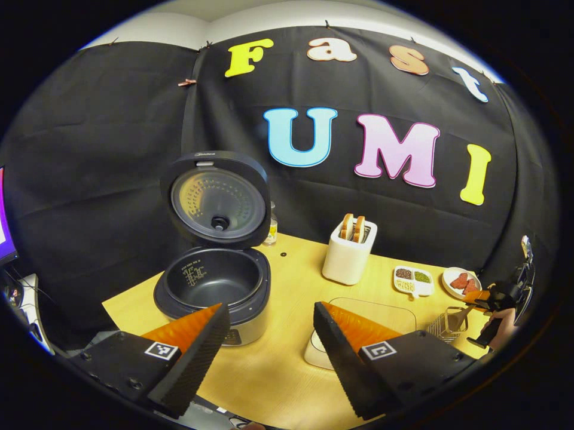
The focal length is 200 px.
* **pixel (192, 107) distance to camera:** 84 cm.
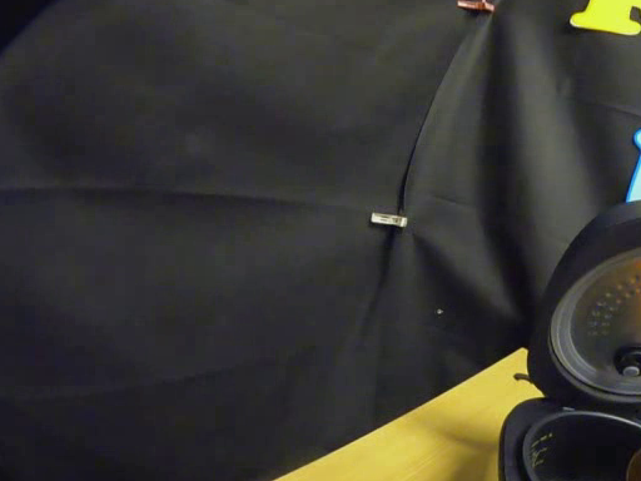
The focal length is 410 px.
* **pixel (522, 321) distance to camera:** 80 cm.
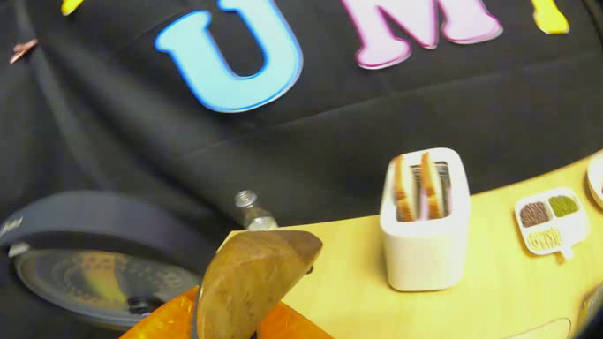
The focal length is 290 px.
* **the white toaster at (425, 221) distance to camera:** 35 cm.
